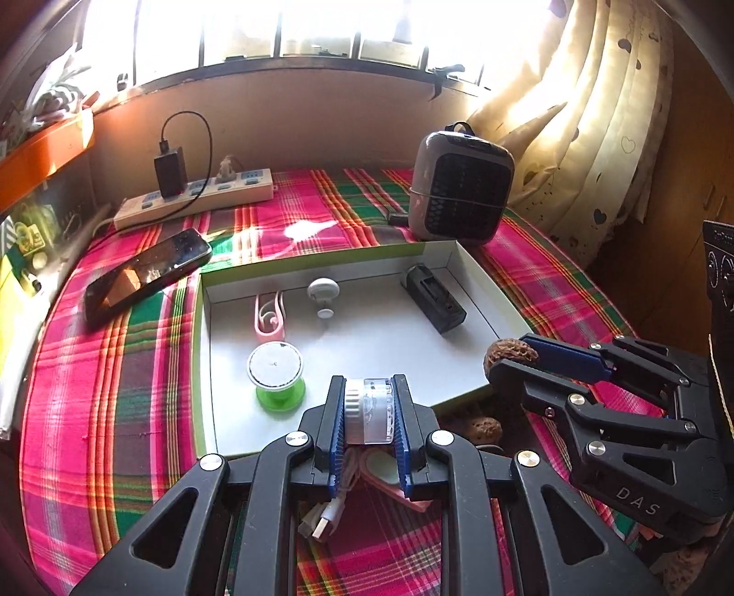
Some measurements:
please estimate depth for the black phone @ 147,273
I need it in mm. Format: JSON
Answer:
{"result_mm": 223}
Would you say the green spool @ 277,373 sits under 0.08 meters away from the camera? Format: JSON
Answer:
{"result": false}
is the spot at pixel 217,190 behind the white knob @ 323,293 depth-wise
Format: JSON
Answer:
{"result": true}
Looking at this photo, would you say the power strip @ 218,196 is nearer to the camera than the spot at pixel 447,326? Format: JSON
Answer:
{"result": false}
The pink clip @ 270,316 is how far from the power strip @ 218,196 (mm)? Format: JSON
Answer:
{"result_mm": 243}
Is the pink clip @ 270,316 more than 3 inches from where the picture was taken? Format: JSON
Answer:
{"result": true}
